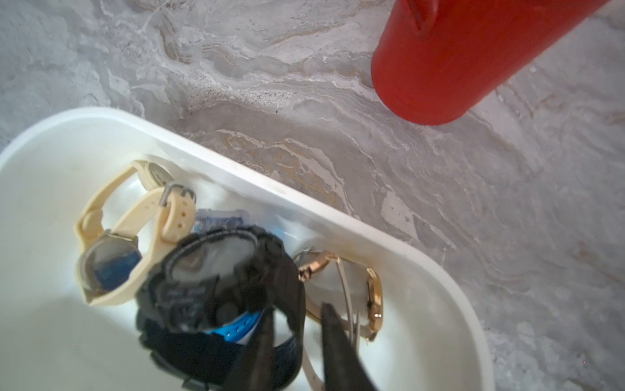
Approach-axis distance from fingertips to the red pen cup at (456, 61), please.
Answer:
3.3 inches
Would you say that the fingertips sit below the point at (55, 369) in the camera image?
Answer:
No
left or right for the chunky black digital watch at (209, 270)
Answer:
Left
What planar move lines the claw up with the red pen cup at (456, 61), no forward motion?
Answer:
Right 3.6 inches, up 3.7 inches
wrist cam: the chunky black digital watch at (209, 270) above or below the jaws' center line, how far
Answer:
Up 0.8 inches
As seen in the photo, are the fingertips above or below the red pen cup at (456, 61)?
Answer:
Below
